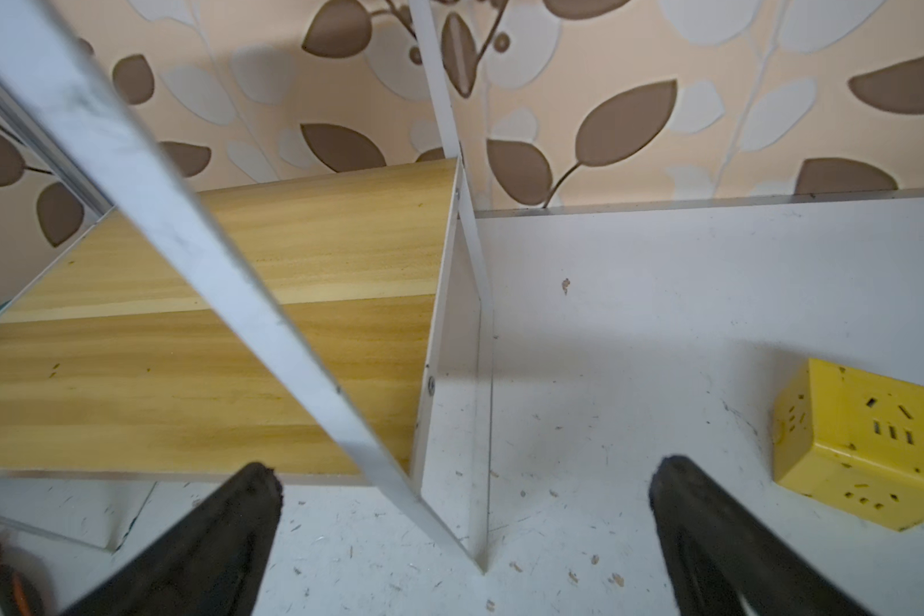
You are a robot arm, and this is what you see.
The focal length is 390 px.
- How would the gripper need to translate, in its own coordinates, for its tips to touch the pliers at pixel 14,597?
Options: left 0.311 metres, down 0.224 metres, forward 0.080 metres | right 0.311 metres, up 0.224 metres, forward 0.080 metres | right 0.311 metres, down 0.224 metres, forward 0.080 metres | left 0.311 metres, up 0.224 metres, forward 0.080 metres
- left 0.311 metres, down 0.224 metres, forward 0.080 metres
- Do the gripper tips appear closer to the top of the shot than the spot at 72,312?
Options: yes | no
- no
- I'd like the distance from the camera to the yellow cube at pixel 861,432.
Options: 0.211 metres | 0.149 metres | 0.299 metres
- 0.211 metres
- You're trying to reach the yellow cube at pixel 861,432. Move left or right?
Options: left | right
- right
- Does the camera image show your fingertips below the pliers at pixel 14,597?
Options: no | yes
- no
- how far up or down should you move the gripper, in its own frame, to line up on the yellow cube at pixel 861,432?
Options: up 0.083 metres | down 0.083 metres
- down 0.083 metres
